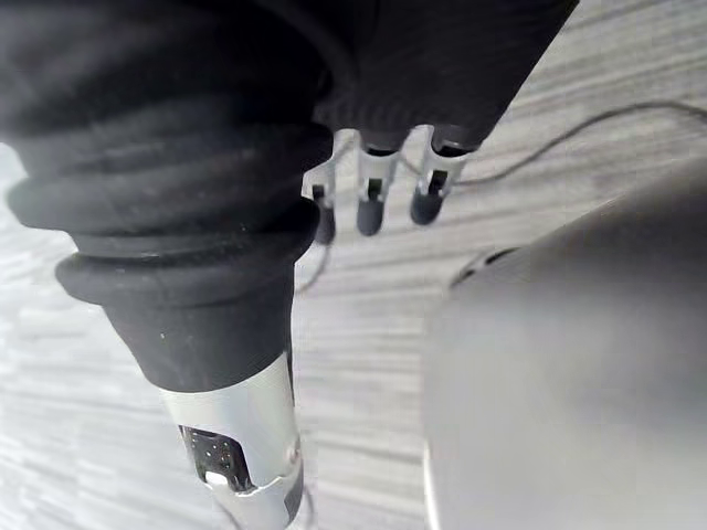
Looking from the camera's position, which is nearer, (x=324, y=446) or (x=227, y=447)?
(x=227, y=447)

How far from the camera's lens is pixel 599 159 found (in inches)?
19.89

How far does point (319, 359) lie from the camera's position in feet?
2.31

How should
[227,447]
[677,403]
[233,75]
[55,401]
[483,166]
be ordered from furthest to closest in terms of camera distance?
[55,401]
[483,166]
[677,403]
[227,447]
[233,75]

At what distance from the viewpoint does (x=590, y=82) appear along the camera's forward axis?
515 millimetres

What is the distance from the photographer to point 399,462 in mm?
615

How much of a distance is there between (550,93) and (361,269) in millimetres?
430

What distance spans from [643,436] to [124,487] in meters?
1.25

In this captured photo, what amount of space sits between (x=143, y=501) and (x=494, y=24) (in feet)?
4.08

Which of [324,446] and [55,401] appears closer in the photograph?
[324,446]

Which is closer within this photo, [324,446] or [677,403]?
[677,403]

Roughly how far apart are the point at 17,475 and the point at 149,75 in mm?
1979

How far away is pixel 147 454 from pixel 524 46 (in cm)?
117.5

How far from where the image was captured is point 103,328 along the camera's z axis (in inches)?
42.39

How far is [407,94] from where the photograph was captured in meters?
0.07

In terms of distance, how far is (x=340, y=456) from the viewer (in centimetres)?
66.8

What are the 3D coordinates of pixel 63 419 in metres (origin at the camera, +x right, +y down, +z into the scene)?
(-0.968, 0.487, 1.155)

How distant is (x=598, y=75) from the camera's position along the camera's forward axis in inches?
20.13

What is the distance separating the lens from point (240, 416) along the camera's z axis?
0.07 m

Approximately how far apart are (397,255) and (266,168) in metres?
0.61

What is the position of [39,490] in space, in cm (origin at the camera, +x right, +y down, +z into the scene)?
(-112.0, 78.2, 121.2)

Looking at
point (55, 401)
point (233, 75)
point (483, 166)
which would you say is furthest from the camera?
point (55, 401)

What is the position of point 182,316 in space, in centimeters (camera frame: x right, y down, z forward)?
(-2.4, 0.6, 5.1)
